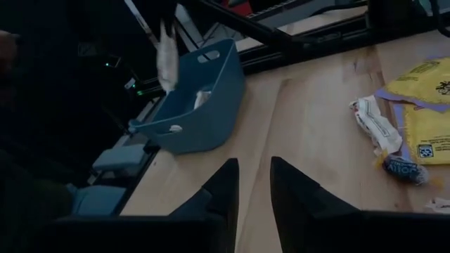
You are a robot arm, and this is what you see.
Is the white bar sitting left or right of the fingertips? Tell me briefly. From what I can see, right.
After going 21 cm forward, am I still short of the yellow packet? No
lateral/vertical alignment correction for the yellow packet
(Unit: cm) Tell me briefly. You'd go 18.0 cm right and 0.0 cm up.
how much further forward from the fingertips to the white bar
(Unit: cm) Tell me briefly. About 11.0 cm.
Does the end effector need a leftward or rightward shift to align with the bin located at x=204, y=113? Tell me briefly. Looks like left.
Give the along-axis distance from the fingertip plane to the bin. (Unit: cm) Tell me briefly. Looks like 17.6 cm.
